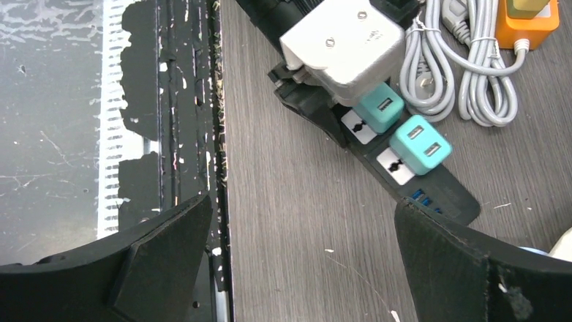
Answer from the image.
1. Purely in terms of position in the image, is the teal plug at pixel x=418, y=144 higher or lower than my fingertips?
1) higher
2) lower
1
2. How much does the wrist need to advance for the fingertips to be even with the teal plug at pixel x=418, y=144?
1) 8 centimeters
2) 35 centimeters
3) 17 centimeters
1
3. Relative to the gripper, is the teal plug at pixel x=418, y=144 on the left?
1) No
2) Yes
1
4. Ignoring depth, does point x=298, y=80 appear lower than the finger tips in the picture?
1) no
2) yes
1
